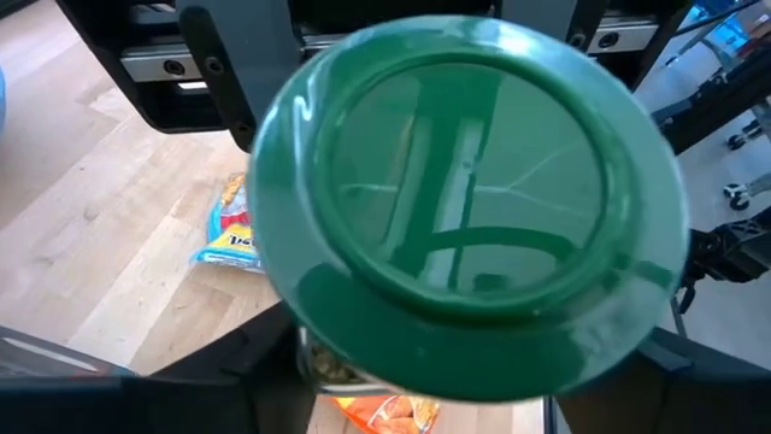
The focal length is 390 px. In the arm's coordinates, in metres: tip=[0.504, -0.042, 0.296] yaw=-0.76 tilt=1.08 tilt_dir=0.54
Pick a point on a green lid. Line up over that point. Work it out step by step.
Green lid: pixel (470, 205)
Where the gripper would land: (424, 289)
Error right in the picture ≈ -0.023 m (measured parallel to the ground, though from here the point appears right of the landing spot)
Error up in the picture ≈ -0.016 m (measured parallel to the ground, though from here the point appears above the landing spot)
Picture right, in the arm's axes = (cos(yaw), sin(yaw)) = (cos(-0.76), sin(-0.76)) = (0.725, -0.689)
Picture up, in the arm's axes = (-sin(yaw), cos(yaw)) = (0.689, 0.725)
Move = error right × picture right + error up × picture up = -0.023 × (0.725, -0.689) + (-0.016) × (0.689, 0.725) = (-0.028, 0.004) m
Target = tip + move = (0.504, -0.042) + (-0.028, 0.004) = (0.476, -0.038) m
Length of the move = √((-0.028)² + 0.004²) = 0.028 m
Lined up already (within 0.02 m)? 0.028 ≥ 0.02, so no
